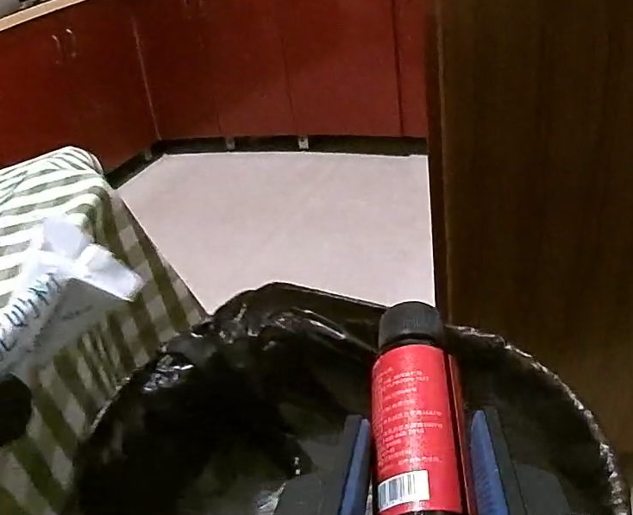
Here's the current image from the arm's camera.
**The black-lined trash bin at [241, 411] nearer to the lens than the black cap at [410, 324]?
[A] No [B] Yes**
[A] No

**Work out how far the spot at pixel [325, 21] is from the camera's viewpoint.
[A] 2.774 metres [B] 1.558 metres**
[B] 1.558 metres

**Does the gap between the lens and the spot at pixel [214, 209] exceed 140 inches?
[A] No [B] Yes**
[A] No

